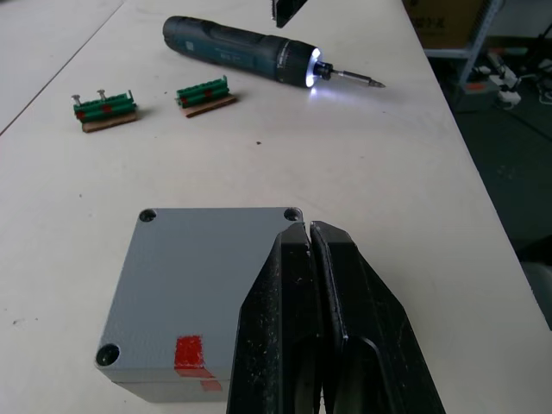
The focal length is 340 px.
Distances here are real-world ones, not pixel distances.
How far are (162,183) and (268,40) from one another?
165 millimetres

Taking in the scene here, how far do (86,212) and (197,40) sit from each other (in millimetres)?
203

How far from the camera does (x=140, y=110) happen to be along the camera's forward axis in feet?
0.989

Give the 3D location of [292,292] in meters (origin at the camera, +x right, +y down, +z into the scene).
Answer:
(0.003, 0.017, 0.065)

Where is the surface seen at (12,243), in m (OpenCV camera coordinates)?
(-0.167, 0.024, 0.212)

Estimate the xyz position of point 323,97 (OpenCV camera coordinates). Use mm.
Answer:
(44, -100, 314)

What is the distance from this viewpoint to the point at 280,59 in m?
0.303

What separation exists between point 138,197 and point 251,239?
125 mm

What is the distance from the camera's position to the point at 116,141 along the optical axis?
10.87 inches

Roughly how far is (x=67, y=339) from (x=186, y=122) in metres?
0.186

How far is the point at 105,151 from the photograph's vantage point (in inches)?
10.54

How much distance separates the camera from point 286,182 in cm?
24.5

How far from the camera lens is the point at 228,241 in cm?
14.8

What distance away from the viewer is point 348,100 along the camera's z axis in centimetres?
31.1

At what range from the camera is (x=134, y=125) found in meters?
0.288

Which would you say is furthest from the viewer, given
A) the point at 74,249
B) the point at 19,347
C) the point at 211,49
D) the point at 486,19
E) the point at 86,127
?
the point at 486,19

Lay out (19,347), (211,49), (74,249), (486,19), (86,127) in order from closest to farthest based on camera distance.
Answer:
(19,347) → (74,249) → (86,127) → (211,49) → (486,19)

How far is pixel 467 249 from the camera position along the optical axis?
0.208m

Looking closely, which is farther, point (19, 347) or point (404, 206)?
point (404, 206)

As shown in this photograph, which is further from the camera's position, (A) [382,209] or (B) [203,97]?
(B) [203,97]

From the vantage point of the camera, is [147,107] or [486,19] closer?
[147,107]

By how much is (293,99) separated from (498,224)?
0.193 metres

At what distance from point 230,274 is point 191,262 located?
0.058ft
